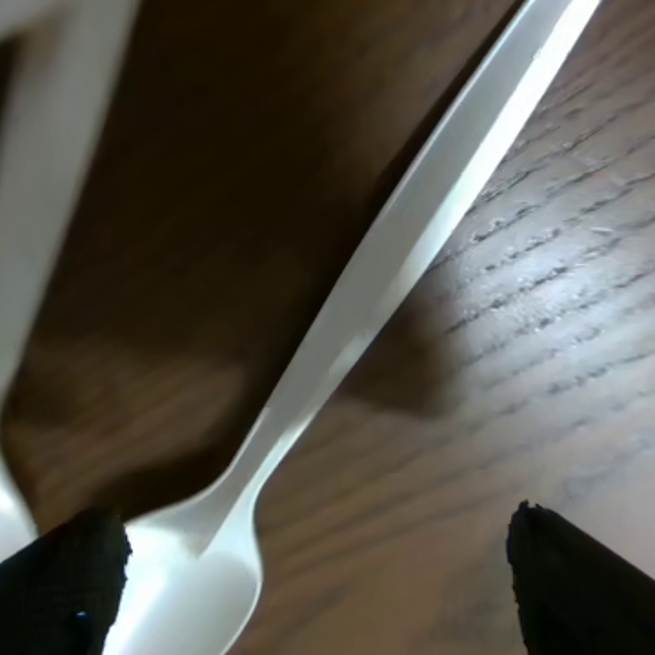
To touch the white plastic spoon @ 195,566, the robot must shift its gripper 2.3 cm left, 2.4 cm down and 1.5 cm forward.
